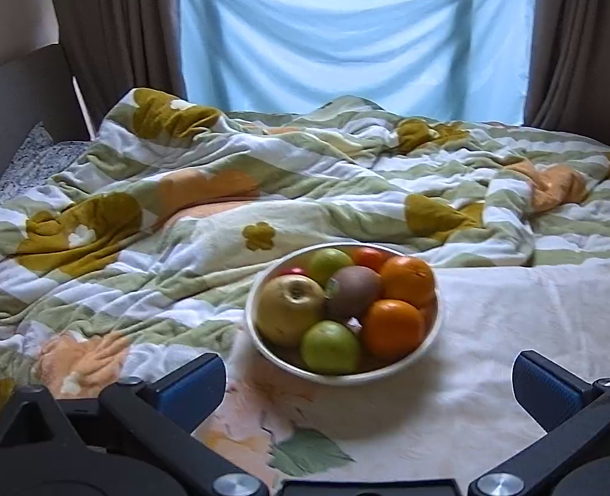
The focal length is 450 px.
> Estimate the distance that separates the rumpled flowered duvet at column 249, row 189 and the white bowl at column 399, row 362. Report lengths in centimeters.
71.2 cm
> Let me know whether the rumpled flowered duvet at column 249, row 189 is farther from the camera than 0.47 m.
Yep
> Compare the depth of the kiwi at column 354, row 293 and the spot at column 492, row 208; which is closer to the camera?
The kiwi at column 354, row 293 is closer to the camera.
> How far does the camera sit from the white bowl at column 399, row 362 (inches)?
It's roughly 14.4 in from the lens.
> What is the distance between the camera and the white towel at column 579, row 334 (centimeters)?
Depth: 40.2 cm.
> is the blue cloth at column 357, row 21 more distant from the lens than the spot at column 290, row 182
Yep
